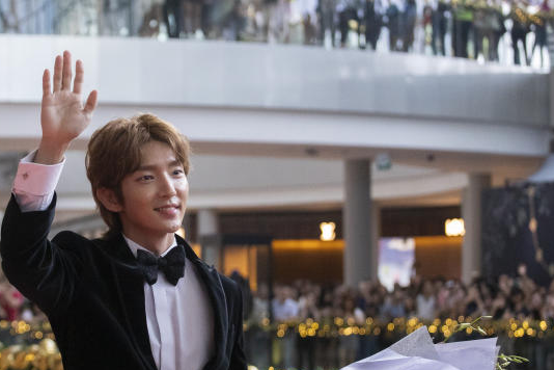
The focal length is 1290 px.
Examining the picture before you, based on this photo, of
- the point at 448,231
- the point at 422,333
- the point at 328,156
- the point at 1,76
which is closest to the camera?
the point at 422,333

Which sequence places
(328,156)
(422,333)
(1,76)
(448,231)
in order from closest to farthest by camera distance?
(422,333), (1,76), (328,156), (448,231)

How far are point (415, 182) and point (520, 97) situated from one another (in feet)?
25.7

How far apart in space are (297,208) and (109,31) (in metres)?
16.7

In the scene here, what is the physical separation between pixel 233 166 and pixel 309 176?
7.92ft

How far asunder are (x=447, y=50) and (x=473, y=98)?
0.88 meters

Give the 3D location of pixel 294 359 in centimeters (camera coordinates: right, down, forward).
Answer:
(19, 195, 1454)

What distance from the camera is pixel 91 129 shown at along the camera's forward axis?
17851 millimetres

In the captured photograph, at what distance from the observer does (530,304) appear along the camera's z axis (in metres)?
14.9

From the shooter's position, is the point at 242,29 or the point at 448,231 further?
the point at 448,231

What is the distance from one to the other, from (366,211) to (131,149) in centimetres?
2024

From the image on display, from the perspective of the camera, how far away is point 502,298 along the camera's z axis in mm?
15128

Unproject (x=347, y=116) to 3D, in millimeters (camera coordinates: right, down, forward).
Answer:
(1033, -1005, 19210)

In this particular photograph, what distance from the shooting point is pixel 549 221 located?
60.4 feet

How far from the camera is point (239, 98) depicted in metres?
18.1

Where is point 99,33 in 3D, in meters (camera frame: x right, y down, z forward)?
(-2.43, -2.06, 17.55)

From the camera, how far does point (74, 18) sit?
17.5 m

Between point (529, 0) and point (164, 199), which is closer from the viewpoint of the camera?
point (164, 199)

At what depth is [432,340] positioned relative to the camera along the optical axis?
2.57 meters

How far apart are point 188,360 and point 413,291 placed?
53.4 ft

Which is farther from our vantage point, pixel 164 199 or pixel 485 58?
pixel 485 58

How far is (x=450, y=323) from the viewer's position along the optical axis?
15344 millimetres

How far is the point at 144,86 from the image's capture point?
58.0ft
